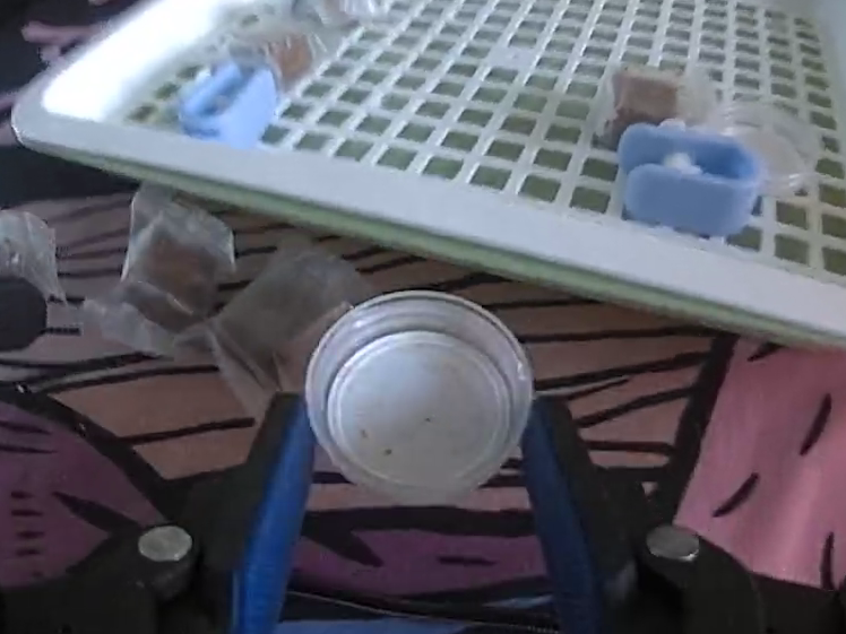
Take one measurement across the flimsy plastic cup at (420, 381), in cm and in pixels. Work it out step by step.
Real span ≈ 4.0 cm
Edge pixels: (388, 499), (444, 295)
Apparent span = sqrt((444 - 388)^2 + (499 - 295)^2) = 212 px
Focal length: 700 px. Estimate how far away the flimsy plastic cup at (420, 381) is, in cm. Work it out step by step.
Depth = focal length * real span / apparent span = 700 * 4.0 / 212 = 13.2 cm
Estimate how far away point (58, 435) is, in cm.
16.3
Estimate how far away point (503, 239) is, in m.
0.16
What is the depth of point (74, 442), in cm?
16.1
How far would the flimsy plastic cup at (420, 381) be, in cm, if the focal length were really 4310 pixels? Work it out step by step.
Depth = focal length * real span / apparent span = 4310 * 4.0 / 212 = 81.3 cm
